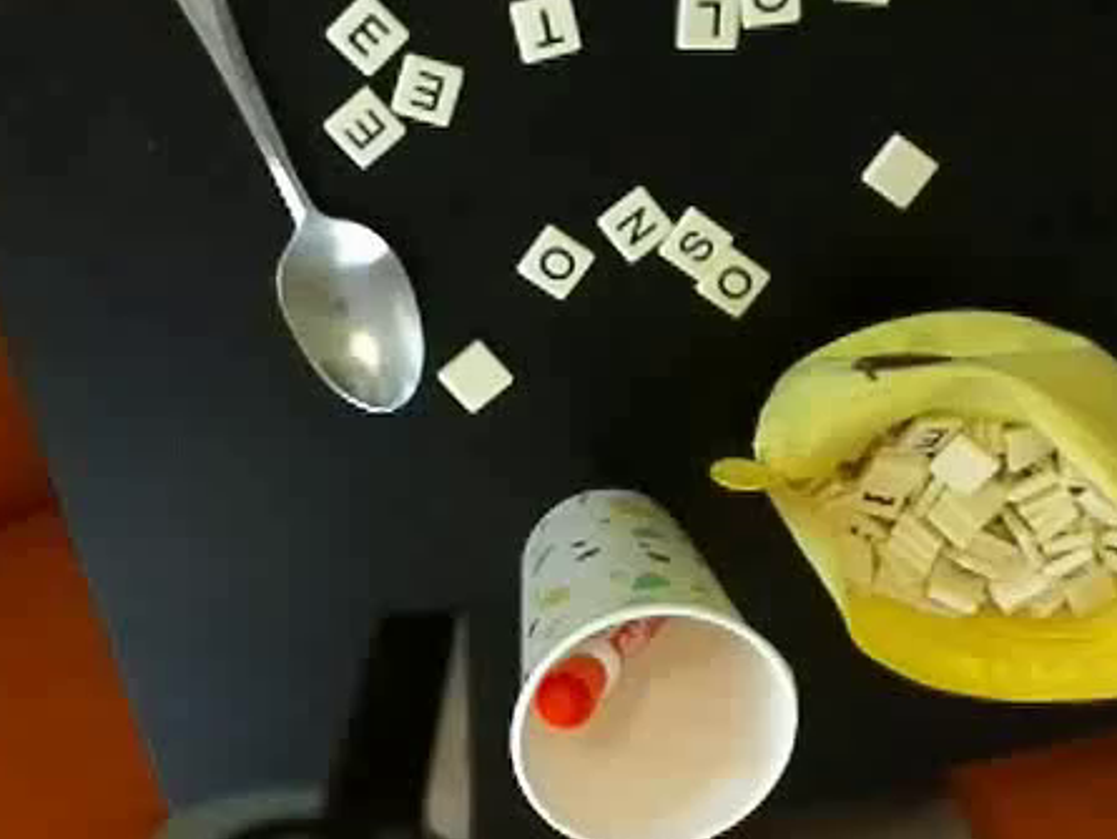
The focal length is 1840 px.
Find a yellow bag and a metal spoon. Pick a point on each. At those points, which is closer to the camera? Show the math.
Yellow bag: at (1027, 661), depth: about 66.4 cm
Metal spoon: at (352, 305), depth: about 59.5 cm
Comparison: 59.5 < 66.4
Closer: metal spoon
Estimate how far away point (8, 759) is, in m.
0.971
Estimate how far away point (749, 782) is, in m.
0.574
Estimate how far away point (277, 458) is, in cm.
62.5
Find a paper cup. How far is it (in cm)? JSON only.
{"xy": [611, 538], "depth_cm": 61.0}
